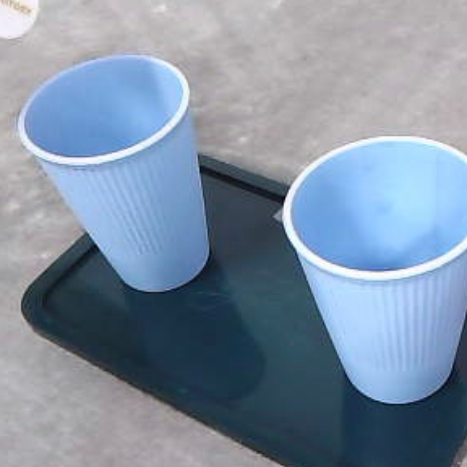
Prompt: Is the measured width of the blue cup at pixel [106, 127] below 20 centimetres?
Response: yes

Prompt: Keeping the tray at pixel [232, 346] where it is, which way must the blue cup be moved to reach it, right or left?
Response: right

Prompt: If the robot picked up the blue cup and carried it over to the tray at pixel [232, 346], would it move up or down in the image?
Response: down

